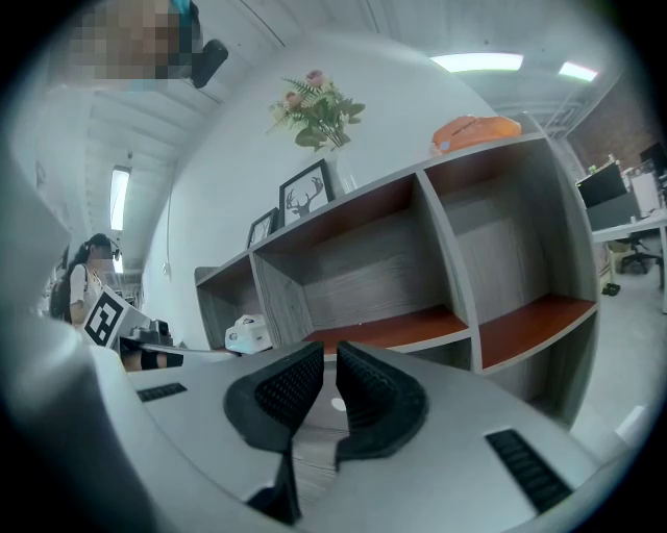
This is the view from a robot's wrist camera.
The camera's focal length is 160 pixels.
depth of the point at x=443, y=370
(Unit: mm) -> The point at x=443, y=370 is at a depth of 57 mm.
From the camera's point of view, is the point at x=270, y=212 or the point at x=375, y=168 farther away? -> Ranking the point at x=375, y=168 and the point at x=270, y=212 by depth, the farther comes out as the point at x=270, y=212.
How far away does the point at x=447, y=181 sit from the point where this was shot in mm? -> The point at x=447, y=181 appears at a camera distance of 202 mm.
